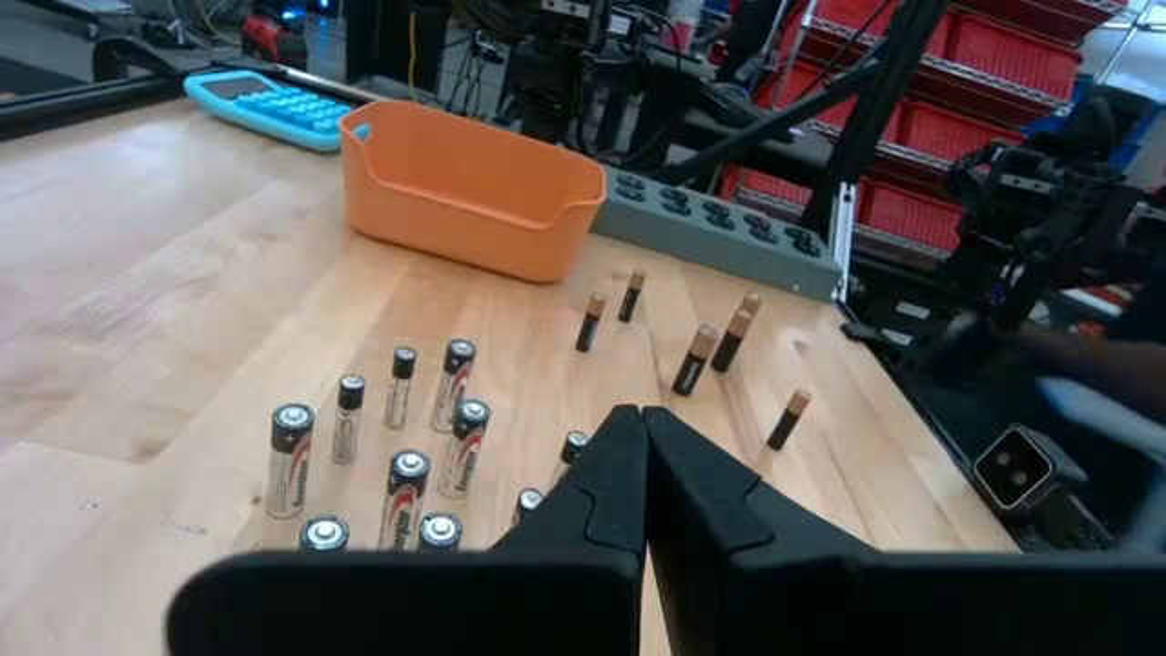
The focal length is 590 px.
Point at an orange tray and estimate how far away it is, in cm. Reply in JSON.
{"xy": [467, 188], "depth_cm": 55.4}
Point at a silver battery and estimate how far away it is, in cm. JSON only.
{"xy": [460, 352], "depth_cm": 28.5}
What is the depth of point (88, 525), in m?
0.211
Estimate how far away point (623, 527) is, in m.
0.064
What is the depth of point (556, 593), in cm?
3.4
